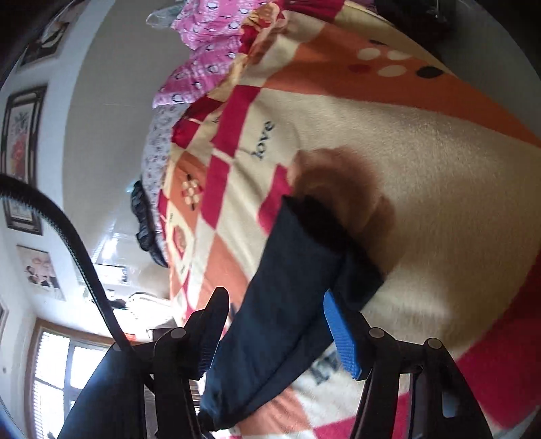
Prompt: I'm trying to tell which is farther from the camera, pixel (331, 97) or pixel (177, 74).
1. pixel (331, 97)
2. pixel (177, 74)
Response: 2

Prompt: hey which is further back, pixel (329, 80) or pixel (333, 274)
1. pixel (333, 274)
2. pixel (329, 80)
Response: 2

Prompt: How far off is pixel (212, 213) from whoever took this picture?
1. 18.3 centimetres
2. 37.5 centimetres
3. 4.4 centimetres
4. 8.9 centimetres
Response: 2

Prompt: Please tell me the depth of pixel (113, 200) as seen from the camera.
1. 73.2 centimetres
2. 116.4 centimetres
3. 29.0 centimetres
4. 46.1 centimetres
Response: 2

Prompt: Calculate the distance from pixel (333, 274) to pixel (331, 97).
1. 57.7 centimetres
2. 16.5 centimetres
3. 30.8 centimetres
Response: 2

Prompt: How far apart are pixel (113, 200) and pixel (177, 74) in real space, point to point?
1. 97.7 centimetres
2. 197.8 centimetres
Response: 1

